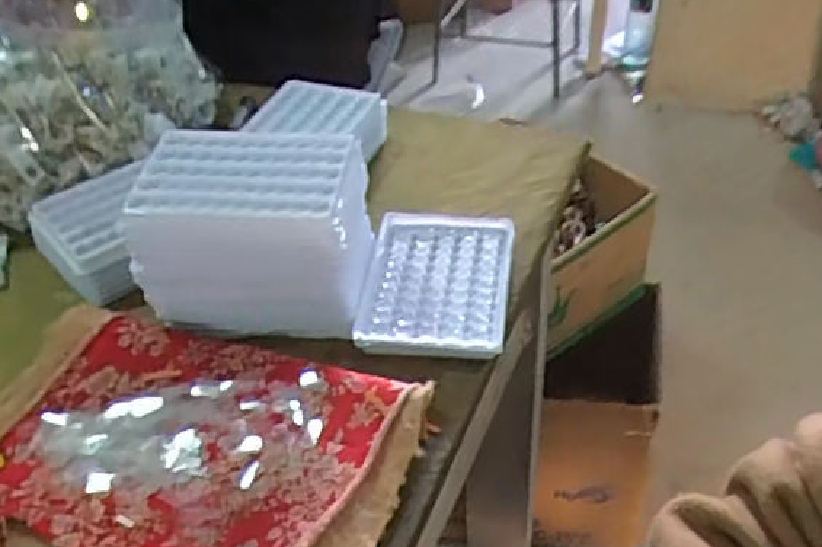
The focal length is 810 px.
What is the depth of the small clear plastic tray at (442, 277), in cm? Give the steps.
Endpoints: (361, 291), (509, 291)
Actual span ≈ 10.0 cm
Apparent span = 509 − 361 = 148 px
Depth = focal length × actual span ÷ apparent span = 810 × 10.0 ÷ 148 = 54.7 cm
